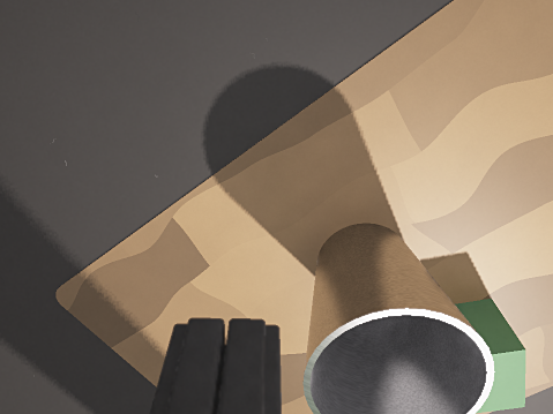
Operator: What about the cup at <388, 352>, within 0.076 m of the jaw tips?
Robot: nope
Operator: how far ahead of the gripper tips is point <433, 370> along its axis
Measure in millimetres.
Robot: 78 mm
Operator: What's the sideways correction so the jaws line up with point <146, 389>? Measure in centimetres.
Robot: left 8.1 cm
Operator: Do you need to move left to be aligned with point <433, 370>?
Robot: nope
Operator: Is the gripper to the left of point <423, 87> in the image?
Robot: yep
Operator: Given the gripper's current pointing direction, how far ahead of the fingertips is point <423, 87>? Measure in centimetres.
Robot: 14.8 cm
